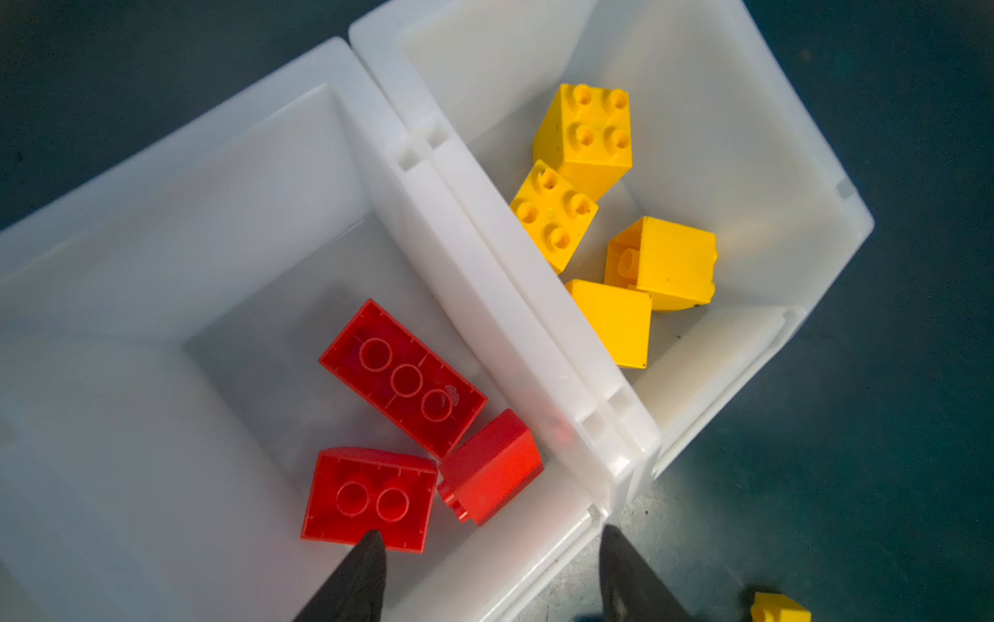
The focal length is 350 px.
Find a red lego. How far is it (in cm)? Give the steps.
Pixel: (378, 357)
Opposite edges: (343, 329), (466, 429)
Span in the image = sqrt((466 - 343)^2 + (429 - 329)^2) = 159 px
True span: about 6.6 cm
Depth = focal length * true span / span in the image = 350 * 6.6 / 159 = 14.5 cm
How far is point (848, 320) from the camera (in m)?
0.216
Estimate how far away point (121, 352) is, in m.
0.119
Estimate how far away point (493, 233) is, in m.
0.100
